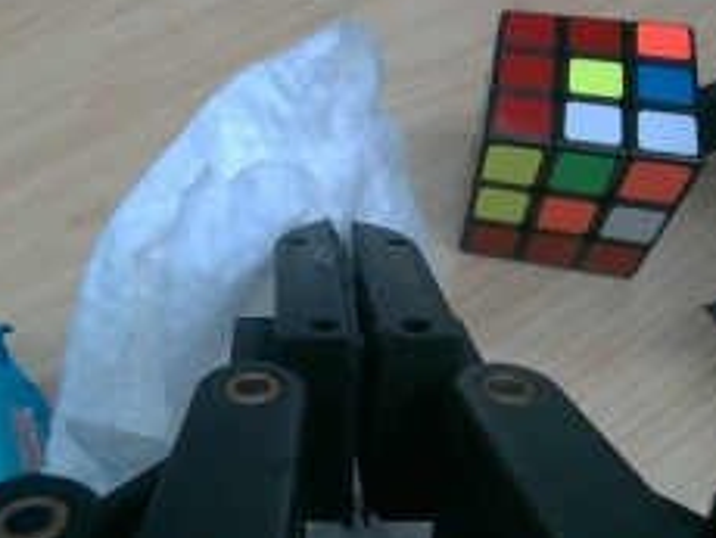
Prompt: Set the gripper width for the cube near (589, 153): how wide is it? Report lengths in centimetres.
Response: 5.5 centimetres or so.

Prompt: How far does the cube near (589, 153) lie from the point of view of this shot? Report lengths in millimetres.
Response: It's roughly 179 millimetres from the lens.

